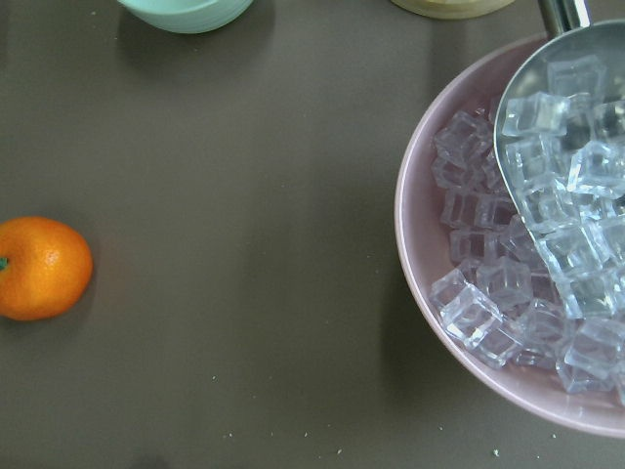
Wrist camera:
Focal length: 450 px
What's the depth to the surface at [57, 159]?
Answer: 370 mm
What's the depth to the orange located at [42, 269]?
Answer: 292 mm
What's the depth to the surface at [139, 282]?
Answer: 339 mm
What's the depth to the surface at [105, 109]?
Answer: 374 mm
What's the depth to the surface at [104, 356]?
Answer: 331 mm
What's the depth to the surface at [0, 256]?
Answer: 292 mm
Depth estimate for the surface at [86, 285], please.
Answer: 343 mm
